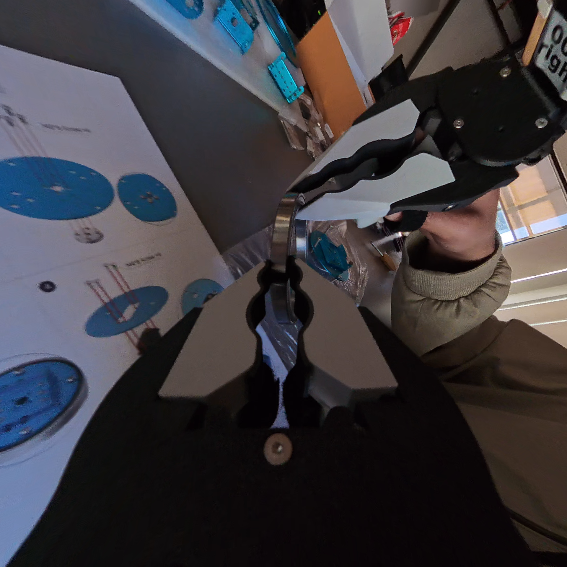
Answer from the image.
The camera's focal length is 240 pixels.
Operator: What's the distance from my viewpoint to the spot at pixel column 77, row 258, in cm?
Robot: About 11.6 centimeters.
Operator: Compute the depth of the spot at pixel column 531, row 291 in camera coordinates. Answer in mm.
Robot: The depth is 4432 millimeters.
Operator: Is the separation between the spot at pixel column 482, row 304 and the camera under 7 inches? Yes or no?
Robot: No
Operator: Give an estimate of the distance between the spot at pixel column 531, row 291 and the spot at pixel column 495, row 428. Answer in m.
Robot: approx 6.049 meters
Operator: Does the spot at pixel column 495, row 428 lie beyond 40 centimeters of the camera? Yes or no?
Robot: No
